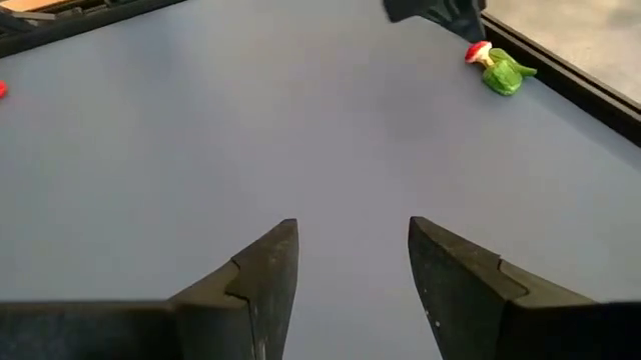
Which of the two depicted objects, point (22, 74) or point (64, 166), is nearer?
point (64, 166)

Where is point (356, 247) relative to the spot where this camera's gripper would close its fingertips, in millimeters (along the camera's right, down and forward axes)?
(17, 34, 141)

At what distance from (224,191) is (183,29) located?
287 millimetres

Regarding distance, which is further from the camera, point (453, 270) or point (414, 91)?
point (414, 91)

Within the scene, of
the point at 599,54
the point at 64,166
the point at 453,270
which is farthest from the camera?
the point at 599,54

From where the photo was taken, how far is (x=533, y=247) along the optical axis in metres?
0.239

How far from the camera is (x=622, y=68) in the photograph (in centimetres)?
157.2

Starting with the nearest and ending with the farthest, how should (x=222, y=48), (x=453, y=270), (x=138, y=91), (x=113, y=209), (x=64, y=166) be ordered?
(x=453, y=270)
(x=113, y=209)
(x=64, y=166)
(x=138, y=91)
(x=222, y=48)

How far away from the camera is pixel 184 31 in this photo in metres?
0.443

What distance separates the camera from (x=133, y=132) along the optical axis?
1.113 ft

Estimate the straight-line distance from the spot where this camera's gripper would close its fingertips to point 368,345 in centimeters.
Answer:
13.7

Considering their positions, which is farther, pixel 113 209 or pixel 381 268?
pixel 113 209

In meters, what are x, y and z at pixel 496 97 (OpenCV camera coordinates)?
(0.178, -0.083, 0.329)

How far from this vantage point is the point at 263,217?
10.66 inches

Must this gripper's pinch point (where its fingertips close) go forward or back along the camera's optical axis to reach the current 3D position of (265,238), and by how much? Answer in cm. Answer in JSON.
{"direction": "back", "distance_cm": 2.0}

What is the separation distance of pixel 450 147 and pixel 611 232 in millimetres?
132

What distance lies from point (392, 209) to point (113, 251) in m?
0.229

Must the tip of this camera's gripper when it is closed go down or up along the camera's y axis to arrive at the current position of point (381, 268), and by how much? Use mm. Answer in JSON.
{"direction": "down", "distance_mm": 47}

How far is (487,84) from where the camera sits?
1.115ft

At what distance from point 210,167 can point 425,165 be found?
0.641ft

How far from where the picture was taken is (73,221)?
0.928 ft

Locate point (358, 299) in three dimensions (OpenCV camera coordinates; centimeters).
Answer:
(2.7, 8.4, 22.8)

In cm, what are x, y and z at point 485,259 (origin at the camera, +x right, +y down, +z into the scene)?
(3.7, 1.8, 7.3)

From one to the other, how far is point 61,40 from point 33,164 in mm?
235

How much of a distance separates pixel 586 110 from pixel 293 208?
0.293 metres

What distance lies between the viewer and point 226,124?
1.100ft

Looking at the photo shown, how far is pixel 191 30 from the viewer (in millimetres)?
443
